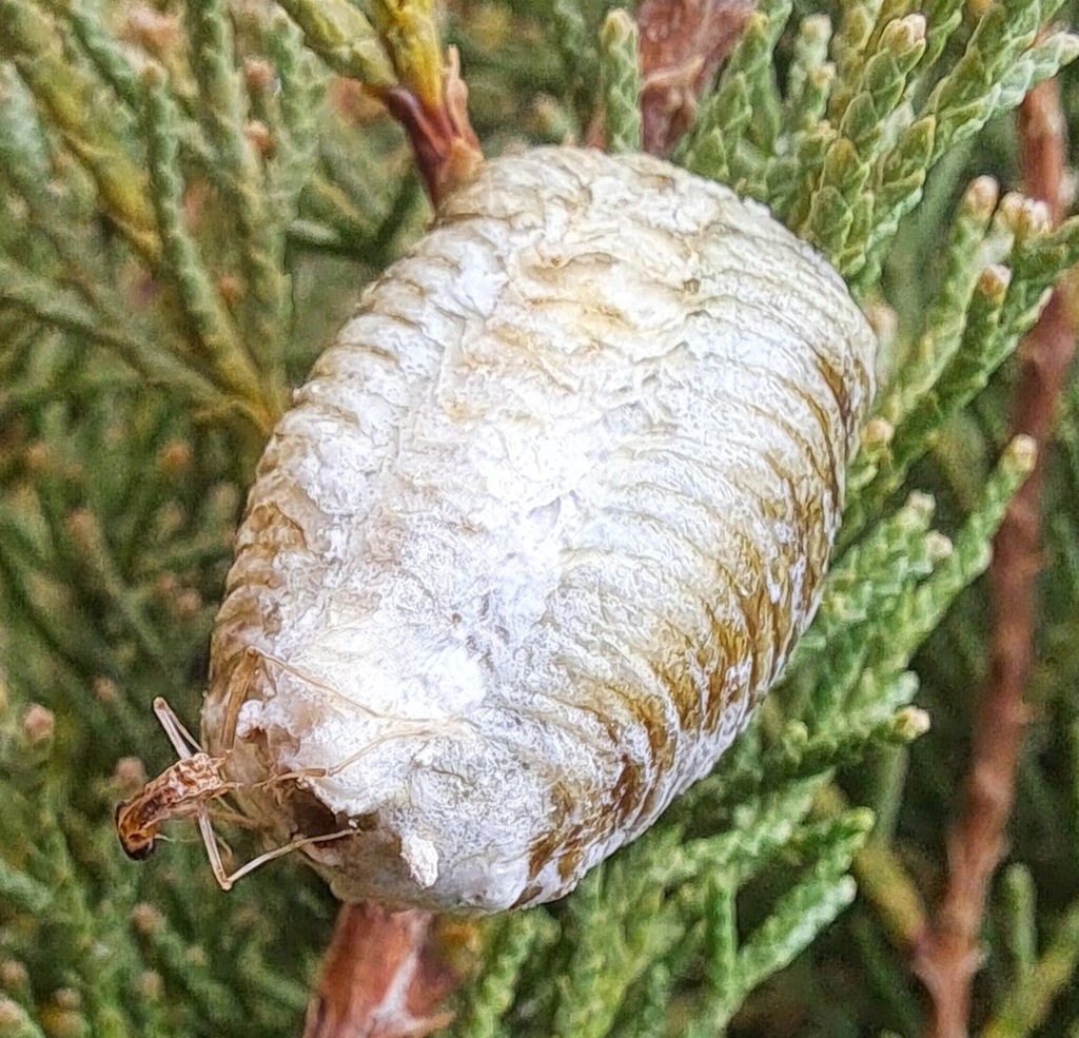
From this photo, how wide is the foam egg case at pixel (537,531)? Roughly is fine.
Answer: 1 inch
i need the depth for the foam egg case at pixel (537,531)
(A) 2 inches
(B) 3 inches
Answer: B
